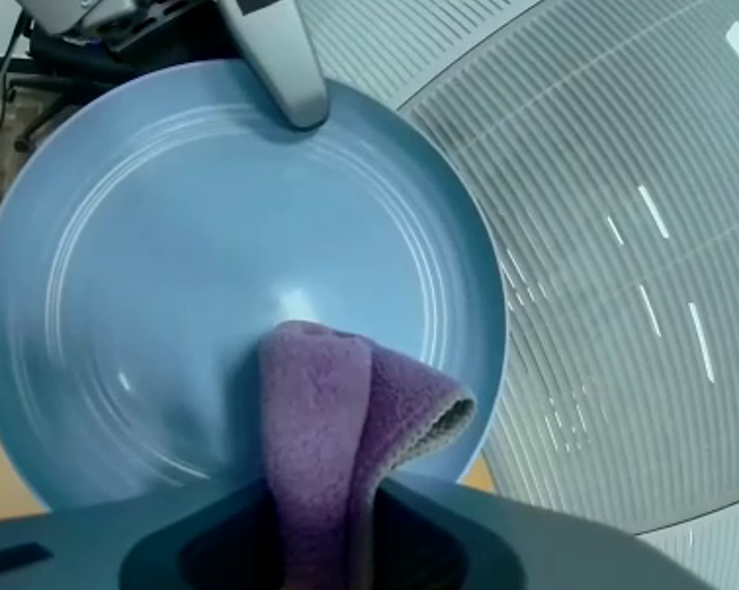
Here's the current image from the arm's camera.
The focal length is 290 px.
**Question:** Which is closer: pixel [556, 180], pixel [374, 53]?
**Answer:** Pixel [556, 180].

**Question:** Which has the larger depth value, pixel [444, 90] or pixel [546, 147]?
**Answer:** Pixel [444, 90].

**Question:** Check whether the distance from the camera to pixel [356, 75] is below 0.4 m. (Y/N)
**Answer:** N.

**Question:** How far from the camera would you say pixel [552, 393] is? I need it in meters.
**Answer:** Roughly 0.535 m.

**Question:** How far back from the lens is pixel [565, 456]? I need it in meters.
**Answer:** Roughly 0.520 m.

**Question:** Please estimate how far pixel [546, 147] lies from pixel [556, 180]. I need it in meters.
**Answer:** Roughly 0.067 m.

**Question:** In the actual world, pixel [552, 393] is how far from pixel [444, 90]? I need it in meters.
**Answer:** Roughly 0.672 m.

